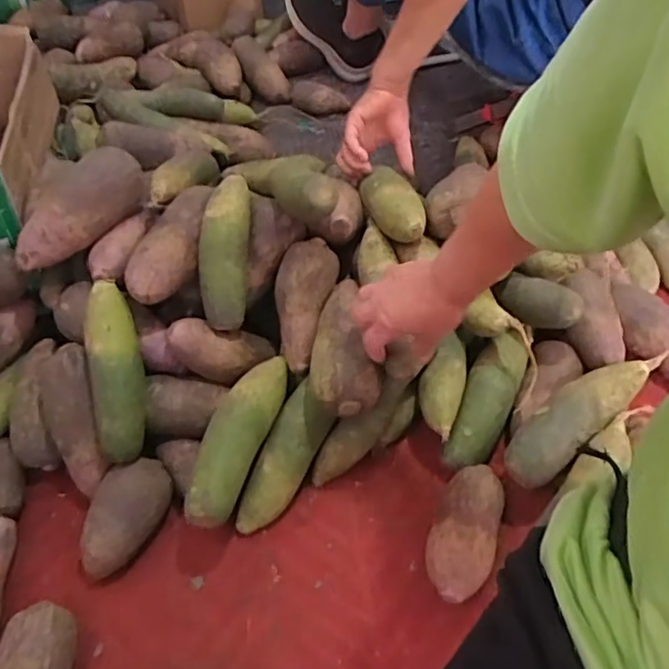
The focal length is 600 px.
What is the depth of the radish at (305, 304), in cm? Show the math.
Edges: (324, 240), (284, 358)
Actual size ≈ 14.5 cm
Size in pixels = √((324 − 284)² + (358 − 240)²) = 125 px
Distance from the camera = focal length × actual size ÷ size in pixels = 600 × 14.5 ÷ 125 = 69.6 cm
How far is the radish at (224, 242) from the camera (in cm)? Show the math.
Edges: (228, 175), (219, 330)
Actual size ≈ 17.6 cm
Size in pixels = √((228 − 219)² + (330 − 175)²) = 155 px
Distance from the camera = focal length × actual size ÷ size in pixels = 600 × 17.6 ÷ 155 = 68.1 cm
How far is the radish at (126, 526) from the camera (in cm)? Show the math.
Edges: (159, 460), (85, 572)
Actual size ≈ 14.2 cm
Size in pixels = √((159 − 85)² + (572 − 460)²) = 134 px
Distance from the camera = focal length × actual size ÷ size in pixels = 600 × 14.2 ÷ 134 = 63.6 cm
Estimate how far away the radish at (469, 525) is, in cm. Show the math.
Edges: (478, 465), (451, 603)
Actual size ≈ 14.6 cm
Size in pixels = √((478 − 451)² + (603 − 465)²) = 141 px
Distance from the camera = focal length × actual size ÷ size in pixels = 600 × 14.6 ÷ 141 = 62.1 cm
